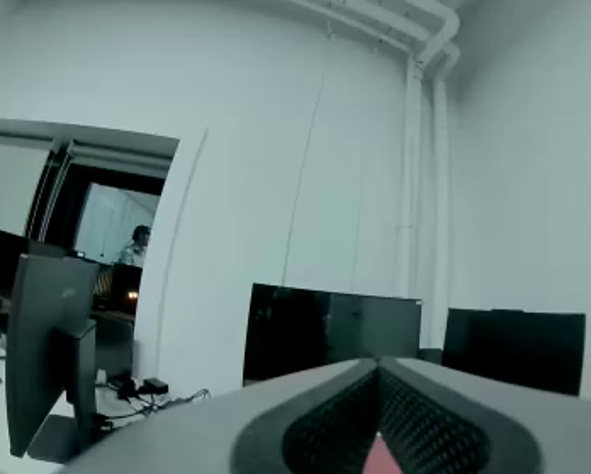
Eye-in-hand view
Is the spot at pixel (523,279) farther from the camera than the spot at pixel (476,237)?
No

Is the spot at pixel (326,116) farther from the camera than the spot at pixel (211,274)?
Yes

Is the spot at pixel (379,284) nearer than 170 cm to the camera or not?
Yes

Let me know the depth of the spot at pixel (518,80). No need to be exact.
Approximately 94 cm

Tell me the distance between the spot at pixel (476,237) and the spot at pixel (518,80). No need to be exact.
Approximately 98 cm

Along the viewing direction, how far away is the spot at pixel (486,206)? No need to be exact.
Approximately 112 cm

